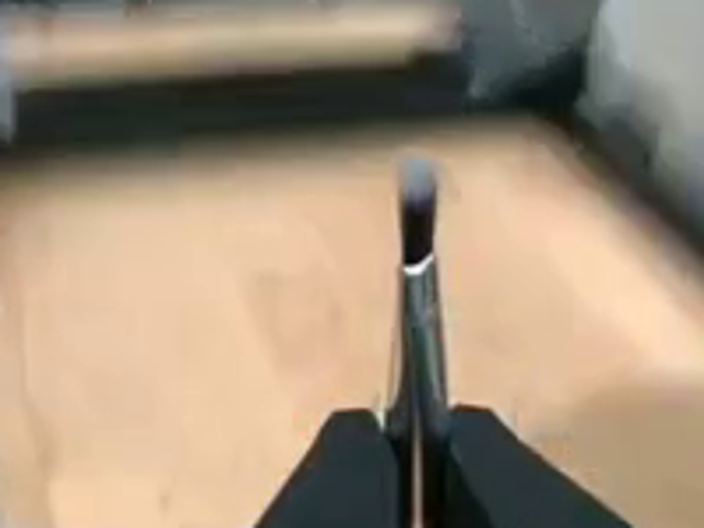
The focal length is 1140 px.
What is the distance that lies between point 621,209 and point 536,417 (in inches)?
6.72

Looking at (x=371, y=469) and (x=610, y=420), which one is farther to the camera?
(x=610, y=420)

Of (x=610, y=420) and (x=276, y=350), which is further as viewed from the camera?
(x=276, y=350)

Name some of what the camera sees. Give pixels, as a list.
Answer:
- shaft (406, 413)

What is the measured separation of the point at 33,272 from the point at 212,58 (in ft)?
0.665

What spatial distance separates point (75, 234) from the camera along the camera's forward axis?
19.07 inches

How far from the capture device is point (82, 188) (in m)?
0.516

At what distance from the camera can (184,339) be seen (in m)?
0.429

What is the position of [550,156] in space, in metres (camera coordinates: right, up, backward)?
(0.101, 0.055, -0.589)

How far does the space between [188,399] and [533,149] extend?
26.4 cm

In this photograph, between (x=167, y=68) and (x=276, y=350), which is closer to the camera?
(x=276, y=350)

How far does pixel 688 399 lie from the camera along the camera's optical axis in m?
0.379

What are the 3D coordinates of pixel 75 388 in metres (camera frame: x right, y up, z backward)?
(-0.099, -0.044, -0.400)

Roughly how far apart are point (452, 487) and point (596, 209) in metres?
0.475

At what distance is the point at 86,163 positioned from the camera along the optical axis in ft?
1.738

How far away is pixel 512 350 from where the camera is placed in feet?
1.466

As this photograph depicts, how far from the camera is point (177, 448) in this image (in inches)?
14.95

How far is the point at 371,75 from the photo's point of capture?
2.007 feet
